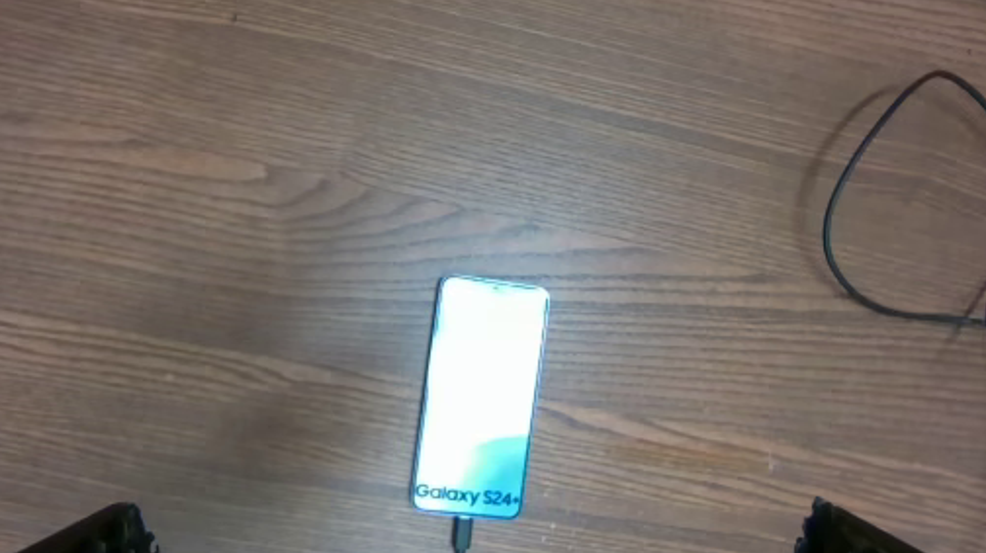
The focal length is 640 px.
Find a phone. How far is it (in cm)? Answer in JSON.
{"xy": [484, 372], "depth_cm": 42.6}
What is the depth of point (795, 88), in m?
0.478
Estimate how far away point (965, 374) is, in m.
0.496
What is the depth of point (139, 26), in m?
0.405
